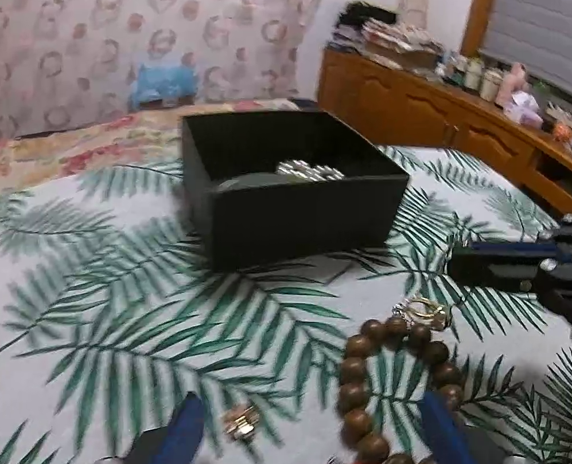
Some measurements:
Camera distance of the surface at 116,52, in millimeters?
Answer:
1599 mm
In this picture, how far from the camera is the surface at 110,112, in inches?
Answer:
69.4 in
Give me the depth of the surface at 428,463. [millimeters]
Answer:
114 mm
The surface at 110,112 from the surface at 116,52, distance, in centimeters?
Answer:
35.0 cm
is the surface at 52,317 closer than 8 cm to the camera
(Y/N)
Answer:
N
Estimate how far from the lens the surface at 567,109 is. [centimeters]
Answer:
121.0 cm
